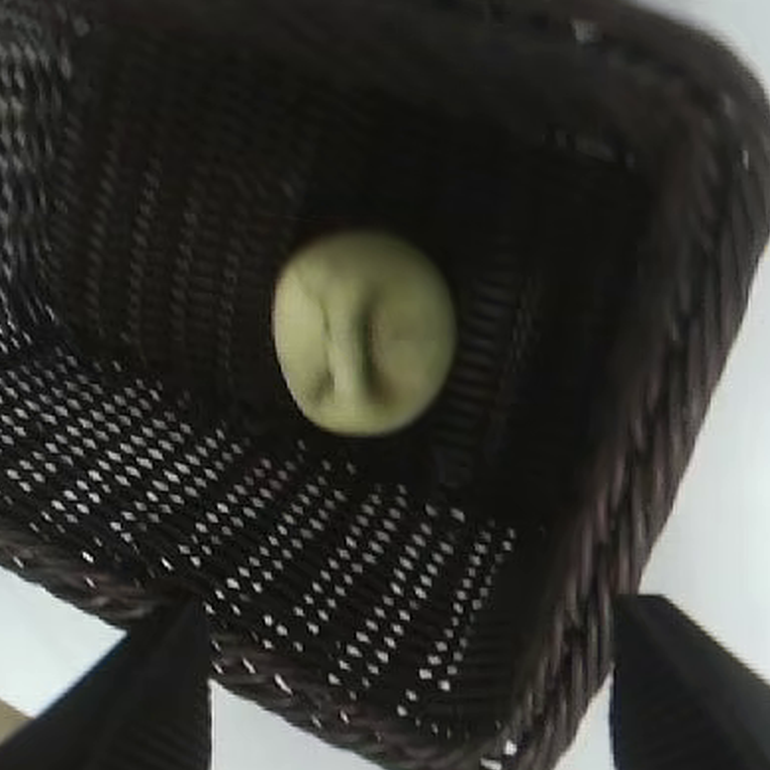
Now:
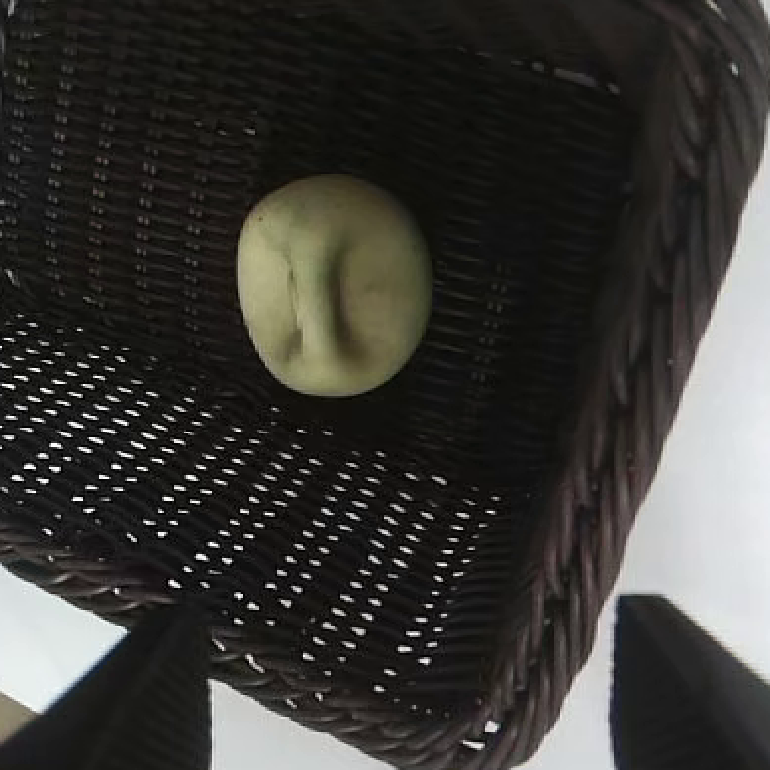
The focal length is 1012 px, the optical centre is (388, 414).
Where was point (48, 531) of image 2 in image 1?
[88, 556]
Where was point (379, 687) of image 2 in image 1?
[401, 710]
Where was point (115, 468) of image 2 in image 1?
[151, 498]
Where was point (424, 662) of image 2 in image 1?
[445, 687]
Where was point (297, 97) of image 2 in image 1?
[333, 157]
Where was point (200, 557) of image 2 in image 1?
[232, 583]
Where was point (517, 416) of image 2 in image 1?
[533, 459]
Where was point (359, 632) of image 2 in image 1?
[382, 657]
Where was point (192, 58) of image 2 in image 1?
[236, 118]
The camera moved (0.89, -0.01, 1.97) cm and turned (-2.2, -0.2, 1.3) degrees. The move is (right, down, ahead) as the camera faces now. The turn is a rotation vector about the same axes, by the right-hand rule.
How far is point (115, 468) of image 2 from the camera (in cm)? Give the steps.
In image 1: (151, 498)
Lens distortion: small
Corrected for the turn = (151, 498) rotated by (2.2, 0.2, -1.3) degrees = (157, 464)
Parallax in x = 157 - 115 = 42 px
Pixels from centre = 157 - 388 = -231 px
Depth = (focal length × move right - pixels from centre × move ahead) / parallax = (1012 × 0.89 - (-231) × 1.97) / 42 = (900.68 - (-455.07)) / 42 = 1355.75 / 42 = 32.3 cm
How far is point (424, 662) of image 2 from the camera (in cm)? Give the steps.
In image 1: (445, 687)
Lens distortion: small
Corrected for the turn = (445, 687) rotated by (2.2, 0.2, -1.3) degrees = (454, 644)
Parallax in x = 454 - 424 = 30 px
Pixels from centre = 454 - 388 = 66 px
Depth = (focal length × move right - pixels from centre × move ahead) / parallax = (1012 × 0.89 - 66 × 1.97) / 30 = (900.68 - 130.02) / 30 = 770.66 / 30 = 25.7 cm
